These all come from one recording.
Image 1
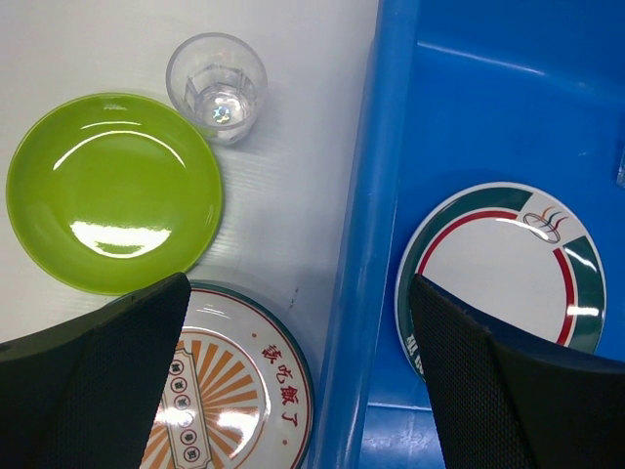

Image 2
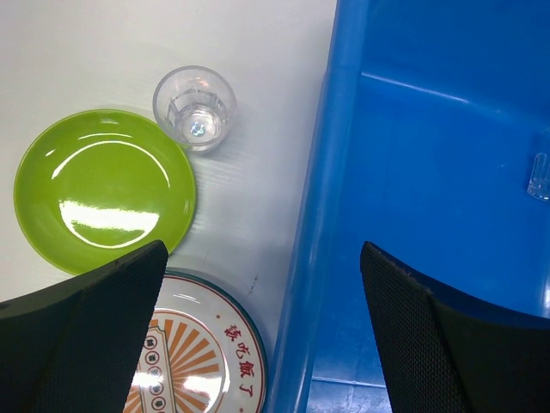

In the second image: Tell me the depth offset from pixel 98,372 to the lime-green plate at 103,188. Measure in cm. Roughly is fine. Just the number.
22
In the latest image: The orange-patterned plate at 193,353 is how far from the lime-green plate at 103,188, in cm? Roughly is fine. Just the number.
17
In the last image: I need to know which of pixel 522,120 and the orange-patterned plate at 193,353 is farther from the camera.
pixel 522,120
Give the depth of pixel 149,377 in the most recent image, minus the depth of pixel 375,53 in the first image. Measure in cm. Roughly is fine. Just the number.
11
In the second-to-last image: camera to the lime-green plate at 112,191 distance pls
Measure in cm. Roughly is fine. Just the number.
30
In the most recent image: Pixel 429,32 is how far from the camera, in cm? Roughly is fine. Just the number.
29
